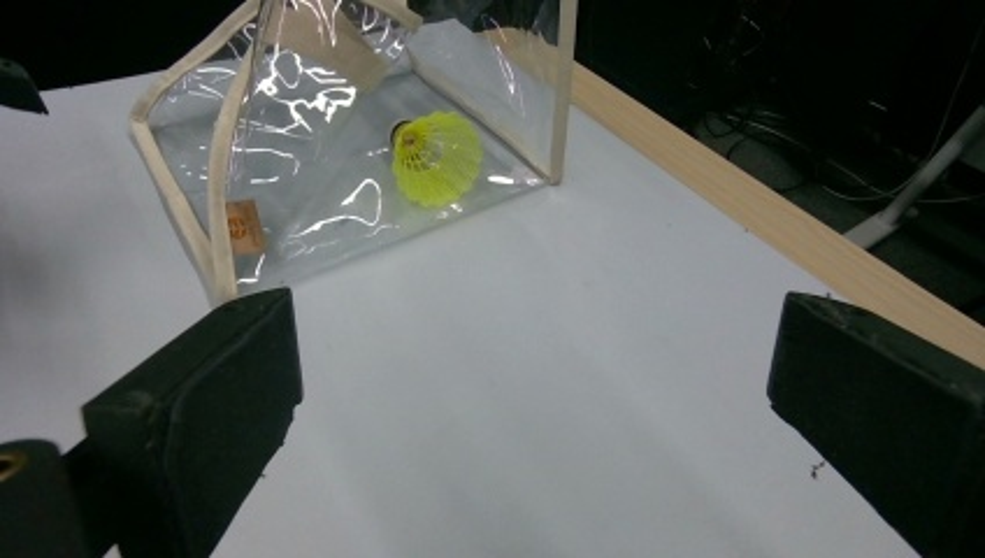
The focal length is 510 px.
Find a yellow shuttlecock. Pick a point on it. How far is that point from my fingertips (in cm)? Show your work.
Where the fingertips would meet: at (531, 308), depth ≈ 11.2 cm
Yellow shuttlecock: at (437, 159), depth ≈ 35.7 cm
Forward = object depth − fingertip depth = 35.7 − 11.2 = 24.5 cm
Right of the fingertips ≈ -4.7 cm
Down from the fingertips ≈ -9.1 cm
Distance = √(forward² + right² + down²) = √(24.5² + (-4.7)² + (-9.1)²) = 26.6 cm
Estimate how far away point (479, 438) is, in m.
0.248
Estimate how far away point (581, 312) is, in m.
0.307
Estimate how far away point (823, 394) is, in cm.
8.0
